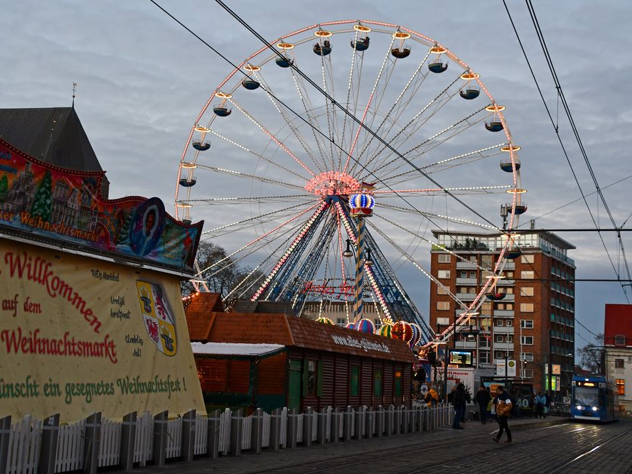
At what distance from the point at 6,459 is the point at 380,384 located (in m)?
21.0

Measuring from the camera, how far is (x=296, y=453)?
19.5 m

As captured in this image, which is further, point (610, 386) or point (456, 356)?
point (456, 356)

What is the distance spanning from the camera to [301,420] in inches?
849

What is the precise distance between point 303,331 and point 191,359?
15.8 feet

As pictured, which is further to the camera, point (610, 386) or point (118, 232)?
point (610, 386)

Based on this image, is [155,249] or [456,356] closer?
[155,249]

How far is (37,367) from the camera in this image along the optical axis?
15.1 metres

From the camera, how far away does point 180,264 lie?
824 inches

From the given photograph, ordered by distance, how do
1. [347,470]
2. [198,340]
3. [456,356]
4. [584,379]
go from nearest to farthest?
1. [347,470]
2. [198,340]
3. [584,379]
4. [456,356]

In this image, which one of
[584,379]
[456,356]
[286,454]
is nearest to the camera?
[286,454]

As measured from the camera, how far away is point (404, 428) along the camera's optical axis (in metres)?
29.7

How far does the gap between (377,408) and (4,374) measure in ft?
56.3

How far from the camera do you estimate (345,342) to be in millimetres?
27738

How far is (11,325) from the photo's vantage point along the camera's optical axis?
14750mm

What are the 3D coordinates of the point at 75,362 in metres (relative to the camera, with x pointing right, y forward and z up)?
(-4.75, 16.18, -2.49)

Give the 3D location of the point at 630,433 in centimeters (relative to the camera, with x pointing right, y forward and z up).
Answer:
(1457, 3827, -911)

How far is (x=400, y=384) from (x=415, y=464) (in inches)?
673

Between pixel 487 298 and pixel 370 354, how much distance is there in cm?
1863

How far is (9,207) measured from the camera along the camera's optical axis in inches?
580

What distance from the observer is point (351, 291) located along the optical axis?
161 ft

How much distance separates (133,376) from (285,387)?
6.17 meters

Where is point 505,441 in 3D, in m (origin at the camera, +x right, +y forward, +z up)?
(6.10, 26.63, -6.61)
